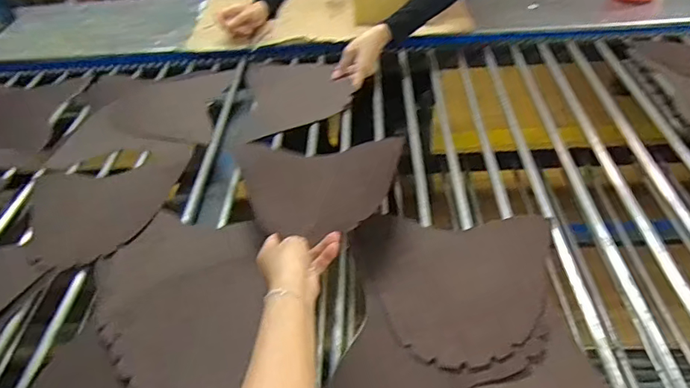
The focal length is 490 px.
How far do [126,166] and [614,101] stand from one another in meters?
0.84

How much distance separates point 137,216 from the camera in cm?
74.4

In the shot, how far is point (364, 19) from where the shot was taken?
1.06m

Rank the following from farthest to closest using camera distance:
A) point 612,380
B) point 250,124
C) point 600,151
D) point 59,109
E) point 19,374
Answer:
point 59,109, point 250,124, point 600,151, point 19,374, point 612,380

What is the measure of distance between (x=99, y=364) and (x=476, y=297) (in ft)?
1.39

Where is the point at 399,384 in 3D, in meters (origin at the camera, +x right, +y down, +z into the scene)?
(0.056, 0.197, 0.507)

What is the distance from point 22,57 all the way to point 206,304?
891 millimetres

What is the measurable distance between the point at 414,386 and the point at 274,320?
17.8 cm

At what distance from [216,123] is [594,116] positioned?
65.3 centimetres

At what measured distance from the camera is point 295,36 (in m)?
1.05

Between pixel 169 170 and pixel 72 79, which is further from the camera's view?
pixel 72 79

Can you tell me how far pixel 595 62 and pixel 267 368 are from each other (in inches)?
34.44

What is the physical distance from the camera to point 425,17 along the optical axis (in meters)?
0.96

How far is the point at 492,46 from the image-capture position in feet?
3.33

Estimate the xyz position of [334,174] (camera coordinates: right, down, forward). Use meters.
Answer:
(-0.016, -0.028, 0.712)

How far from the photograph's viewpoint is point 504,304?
0.56m

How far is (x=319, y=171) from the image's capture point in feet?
2.36

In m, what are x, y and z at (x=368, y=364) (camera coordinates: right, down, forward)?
(0.025, 0.181, 0.523)

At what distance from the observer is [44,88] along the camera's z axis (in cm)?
102.8

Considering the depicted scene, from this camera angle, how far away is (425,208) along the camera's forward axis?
0.71 meters

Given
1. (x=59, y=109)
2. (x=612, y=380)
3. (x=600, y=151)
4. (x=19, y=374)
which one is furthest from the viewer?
(x=59, y=109)

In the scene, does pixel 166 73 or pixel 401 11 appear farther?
pixel 166 73

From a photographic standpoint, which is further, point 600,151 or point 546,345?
point 600,151
